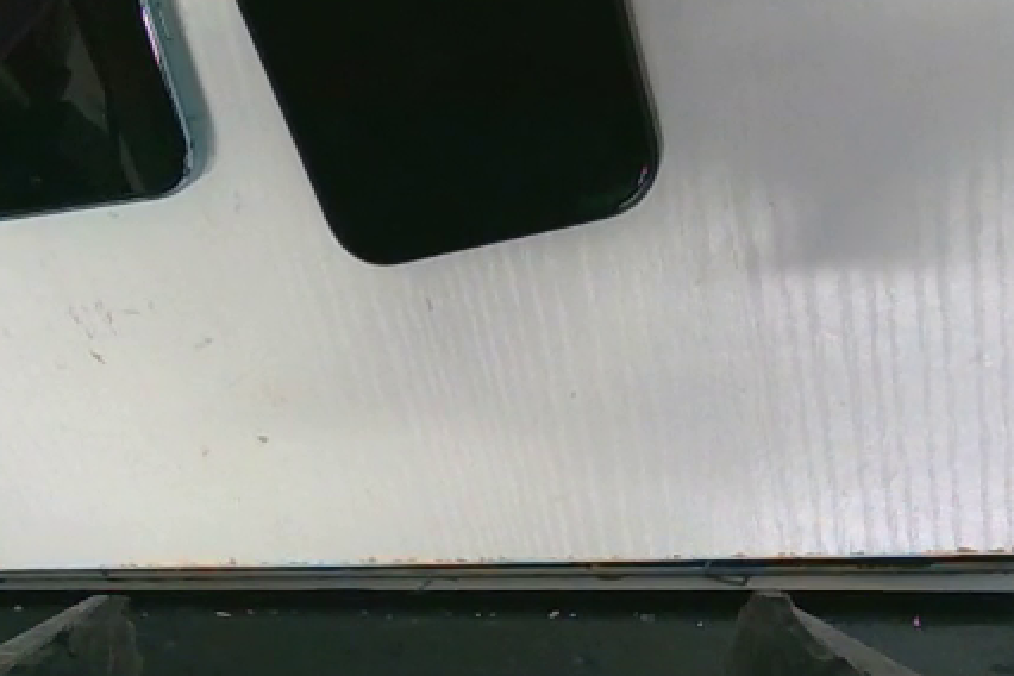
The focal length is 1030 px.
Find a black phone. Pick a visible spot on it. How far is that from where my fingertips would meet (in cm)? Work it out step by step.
Where the fingertips would meet: at (438, 611), depth ~ 14.9 cm
Black phone: at (434, 15), depth ~ 19.0 cm
Ahead = object depth - fingertip depth = 19.0 - 14.9 = 4.1 cm
Right of the fingertips ~ -0.1 cm
Down from the fingertips ~ -10.5 cm
Distance = sqrt(ahead**2 + right**2 + down**2) = sqrt(4.1**2 + (-0.1)**2 + (-10.5)**2) = 11.3 cm
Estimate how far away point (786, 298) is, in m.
0.205
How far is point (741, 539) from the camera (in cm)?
24.1
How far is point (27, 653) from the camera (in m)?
0.114
